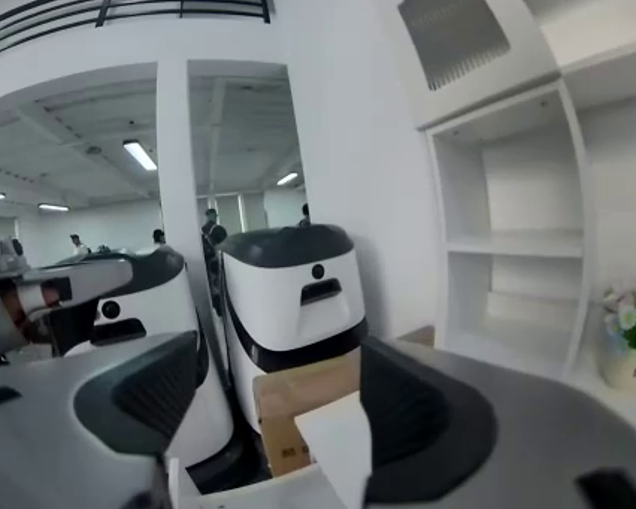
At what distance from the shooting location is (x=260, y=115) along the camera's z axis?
259.8 cm

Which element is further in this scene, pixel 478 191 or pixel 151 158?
pixel 151 158

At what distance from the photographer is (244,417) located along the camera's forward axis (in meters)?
0.92

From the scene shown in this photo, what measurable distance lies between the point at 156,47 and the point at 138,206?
18.323 feet

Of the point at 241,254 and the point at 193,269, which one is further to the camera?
the point at 193,269

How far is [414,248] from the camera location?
818 millimetres

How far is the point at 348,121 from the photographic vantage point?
3.188 feet

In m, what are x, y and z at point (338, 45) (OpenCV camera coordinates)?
(0.144, -1.028, 0.855)

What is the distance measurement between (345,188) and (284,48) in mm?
1396

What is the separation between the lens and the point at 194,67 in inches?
45.52

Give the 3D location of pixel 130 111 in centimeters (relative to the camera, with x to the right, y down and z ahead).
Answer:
(-202.7, -155.7, 163.8)

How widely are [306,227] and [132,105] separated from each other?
99.44 inches

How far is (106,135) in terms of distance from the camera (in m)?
1.77

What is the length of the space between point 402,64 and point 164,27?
187.0 cm

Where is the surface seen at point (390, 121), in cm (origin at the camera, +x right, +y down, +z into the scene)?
(28.9, -49.0, 75.9)

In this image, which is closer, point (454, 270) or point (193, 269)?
point (454, 270)

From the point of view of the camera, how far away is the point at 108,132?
177.2 centimetres

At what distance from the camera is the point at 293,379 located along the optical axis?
57.4 cm

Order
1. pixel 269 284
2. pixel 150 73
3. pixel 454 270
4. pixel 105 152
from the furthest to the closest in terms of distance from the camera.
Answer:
pixel 105 152, pixel 150 73, pixel 269 284, pixel 454 270

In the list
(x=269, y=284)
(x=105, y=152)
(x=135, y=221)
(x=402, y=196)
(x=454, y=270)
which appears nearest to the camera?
(x=454, y=270)

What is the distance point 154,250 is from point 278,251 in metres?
0.43

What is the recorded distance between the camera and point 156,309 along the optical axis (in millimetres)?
574

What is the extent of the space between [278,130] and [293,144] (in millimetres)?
738
